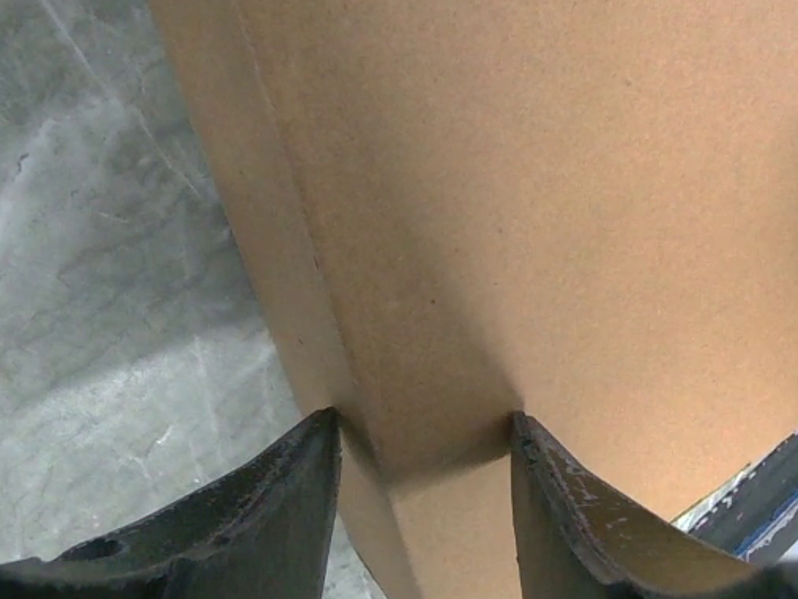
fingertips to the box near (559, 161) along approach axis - 0.03 m
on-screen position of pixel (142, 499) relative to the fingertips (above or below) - below
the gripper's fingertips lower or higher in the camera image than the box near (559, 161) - lower
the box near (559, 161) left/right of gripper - right
